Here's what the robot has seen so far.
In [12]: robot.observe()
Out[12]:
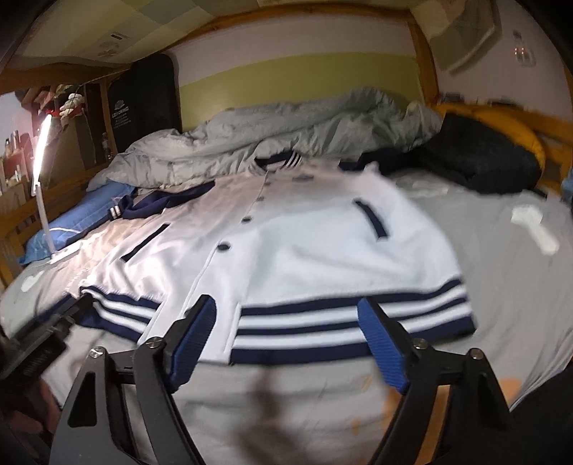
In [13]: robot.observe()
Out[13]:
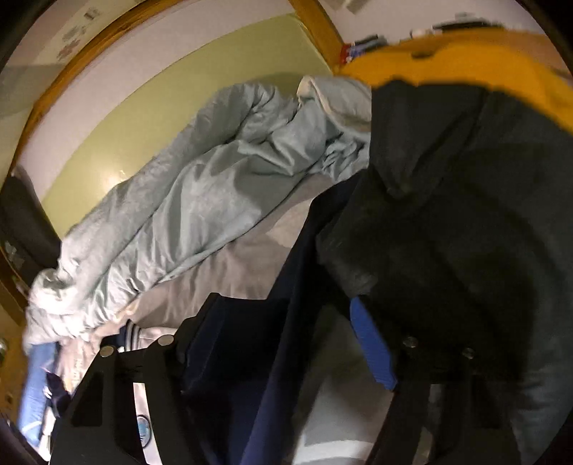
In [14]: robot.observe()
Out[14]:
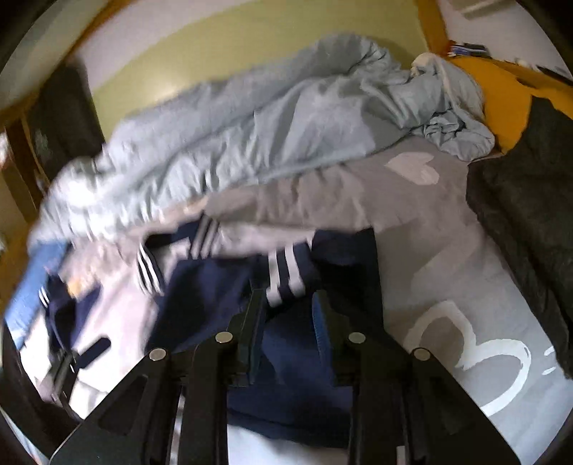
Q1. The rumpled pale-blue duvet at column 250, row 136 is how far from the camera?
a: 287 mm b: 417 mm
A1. b

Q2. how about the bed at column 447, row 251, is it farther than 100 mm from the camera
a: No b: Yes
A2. b

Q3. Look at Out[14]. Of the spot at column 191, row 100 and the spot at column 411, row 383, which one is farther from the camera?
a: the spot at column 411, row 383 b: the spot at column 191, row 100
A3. b

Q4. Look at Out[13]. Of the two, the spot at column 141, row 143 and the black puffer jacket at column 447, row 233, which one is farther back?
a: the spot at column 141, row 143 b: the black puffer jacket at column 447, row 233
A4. a

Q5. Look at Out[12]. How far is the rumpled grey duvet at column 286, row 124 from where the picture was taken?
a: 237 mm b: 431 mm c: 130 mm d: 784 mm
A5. d

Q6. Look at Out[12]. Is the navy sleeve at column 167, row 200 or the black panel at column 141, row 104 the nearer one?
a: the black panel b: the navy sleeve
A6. b

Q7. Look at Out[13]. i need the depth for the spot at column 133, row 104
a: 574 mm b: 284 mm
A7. a

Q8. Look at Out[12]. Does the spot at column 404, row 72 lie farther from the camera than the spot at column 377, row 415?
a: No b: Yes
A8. b

